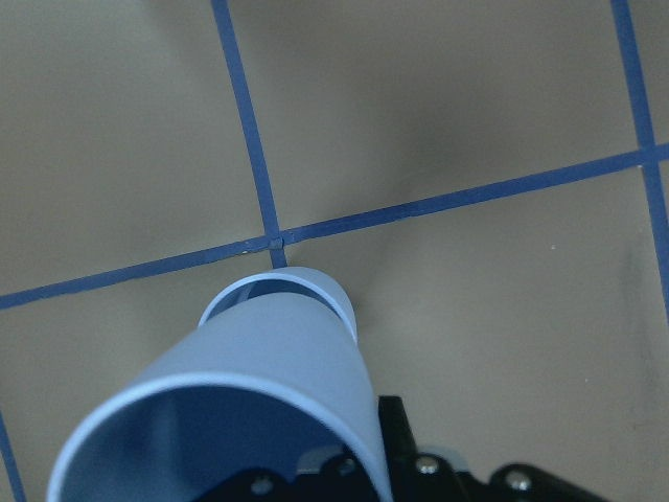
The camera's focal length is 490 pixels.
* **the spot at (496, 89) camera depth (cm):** 30
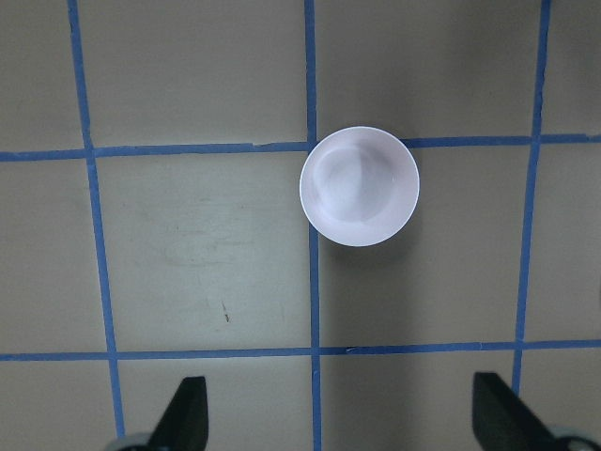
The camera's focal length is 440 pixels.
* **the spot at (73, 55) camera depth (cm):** 45
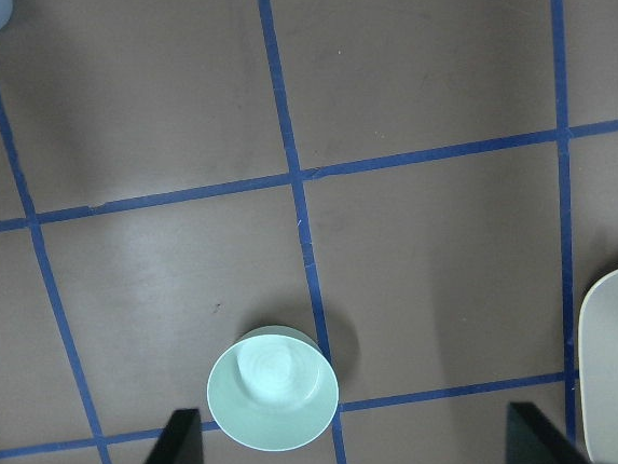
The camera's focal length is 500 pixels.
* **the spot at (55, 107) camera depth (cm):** 44
